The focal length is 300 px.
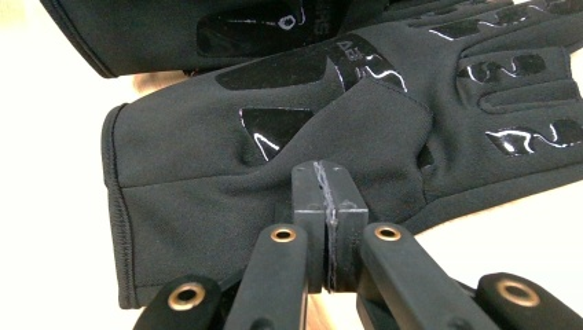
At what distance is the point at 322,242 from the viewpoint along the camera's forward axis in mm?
75

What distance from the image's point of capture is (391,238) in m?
0.066

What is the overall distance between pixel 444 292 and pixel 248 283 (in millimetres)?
34

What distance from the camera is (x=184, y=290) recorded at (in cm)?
5.8

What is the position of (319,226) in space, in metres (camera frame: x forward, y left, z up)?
(0.074, -0.007, -0.015)

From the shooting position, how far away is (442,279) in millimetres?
53

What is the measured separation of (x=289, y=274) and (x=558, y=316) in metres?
0.045

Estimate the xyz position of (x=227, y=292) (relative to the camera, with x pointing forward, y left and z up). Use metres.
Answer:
(0.063, 0.013, -0.027)

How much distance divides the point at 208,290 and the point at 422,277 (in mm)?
40

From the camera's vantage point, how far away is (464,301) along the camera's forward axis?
4.8 cm

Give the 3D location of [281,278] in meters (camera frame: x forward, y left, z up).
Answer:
(0.056, 0.002, -0.021)

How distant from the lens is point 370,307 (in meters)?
0.067

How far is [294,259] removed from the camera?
0.201 feet

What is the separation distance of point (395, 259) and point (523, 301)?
0.070 ft

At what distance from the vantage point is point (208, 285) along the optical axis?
59 mm

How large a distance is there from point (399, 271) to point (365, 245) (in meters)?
0.011

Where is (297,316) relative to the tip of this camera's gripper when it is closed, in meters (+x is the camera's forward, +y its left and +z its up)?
(-0.064, 0.008, -0.016)

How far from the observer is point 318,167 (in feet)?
0.320
